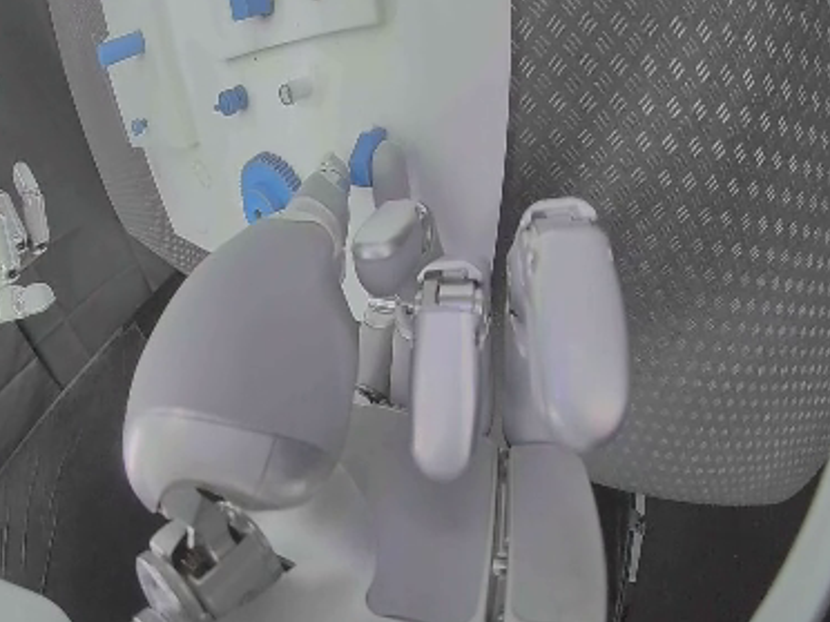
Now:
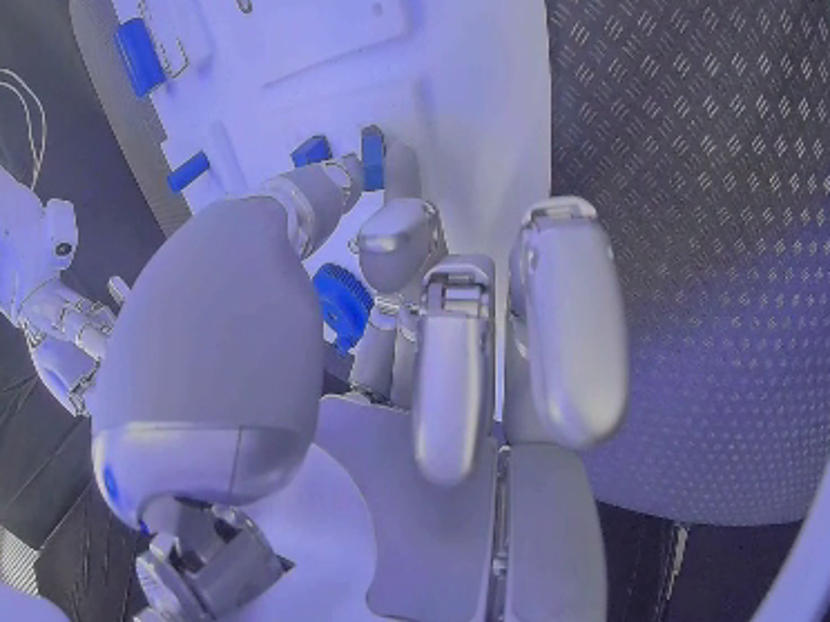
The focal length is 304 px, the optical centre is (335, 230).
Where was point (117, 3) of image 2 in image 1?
out of view
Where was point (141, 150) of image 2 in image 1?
[85, 65]
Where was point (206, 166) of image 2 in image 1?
[141, 47]
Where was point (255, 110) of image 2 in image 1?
out of view
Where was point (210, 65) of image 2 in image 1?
out of view
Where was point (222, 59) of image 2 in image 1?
out of view
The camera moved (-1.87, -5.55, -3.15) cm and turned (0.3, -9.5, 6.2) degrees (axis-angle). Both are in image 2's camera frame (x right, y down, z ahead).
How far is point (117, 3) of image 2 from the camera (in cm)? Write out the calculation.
In image 1: out of view, so can't triangulate
Estimated depth ≈ 25.3 cm
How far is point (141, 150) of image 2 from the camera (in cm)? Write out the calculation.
In image 1: (85, 65)
Lens distortion: too large to triangulate
Estimated depth ≈ 44.3 cm
